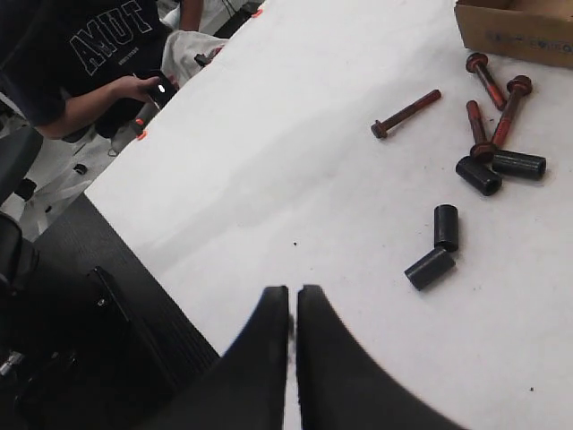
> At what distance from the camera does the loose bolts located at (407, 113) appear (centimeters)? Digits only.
43.2
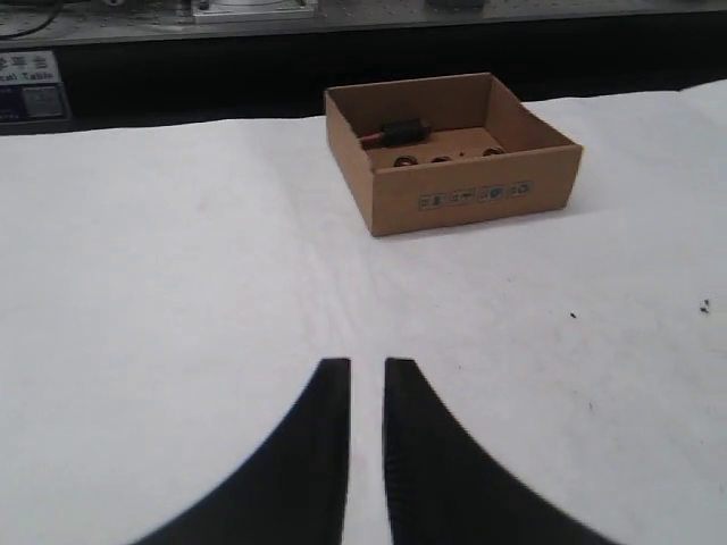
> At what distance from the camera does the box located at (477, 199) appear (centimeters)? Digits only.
38.5
